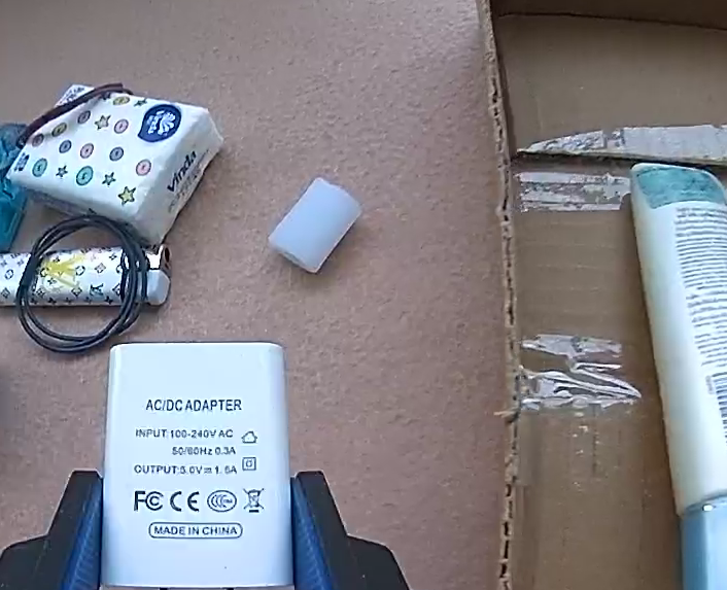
Measured from the camera, is the point at [38, 160] farther than the point at [340, 559]? Yes
how far away is the point at [267, 75] from the camera in this shot
Round it. 26 cm
Which one's further back, the point at [514, 425] or the point at [681, 107]? The point at [681, 107]
what depth is the point at [326, 438] at
Round it. 20 cm
Guess how far the point at [590, 71] is from the lens. Round it. 23 cm
